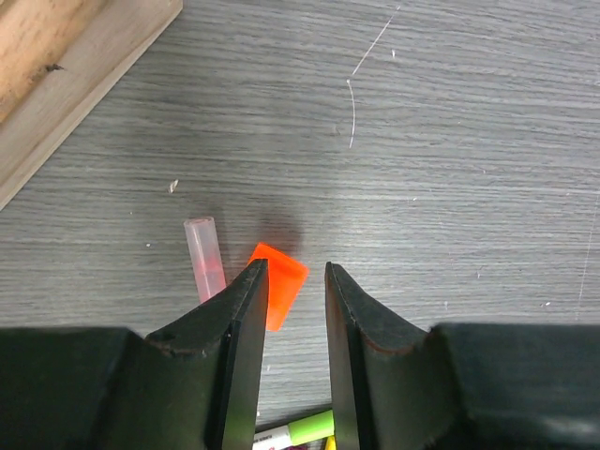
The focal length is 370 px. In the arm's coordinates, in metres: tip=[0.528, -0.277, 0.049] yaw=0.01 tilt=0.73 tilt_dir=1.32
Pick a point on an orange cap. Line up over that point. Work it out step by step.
Orange cap: at (288, 274)
Where the gripper would land: (291, 263)
Offset right in the picture ≈ -0.002 m
Offset up in the picture ≈ -0.004 m
Picture right, in the arm's axes = (cos(yaw), sin(yaw)) = (cos(0.01), sin(0.01)) = (1.000, 0.010)
Picture up, in the arm's axes = (-sin(yaw), cos(yaw)) = (-0.010, 1.000)
Move = offset right × picture right + offset up × picture up = -0.002 × (1.000, 0.010) + (-0.004) × (-0.010, 1.000) = (-0.002, -0.004) m
Target = tip + move = (0.528, -0.277) + (-0.002, -0.004) = (0.526, -0.281) m
Distance to move = √((-0.002)² + (-0.004)²) = 0.004 m
Already lined up (within 0.02 m)? 0.004 < 0.02, so yes
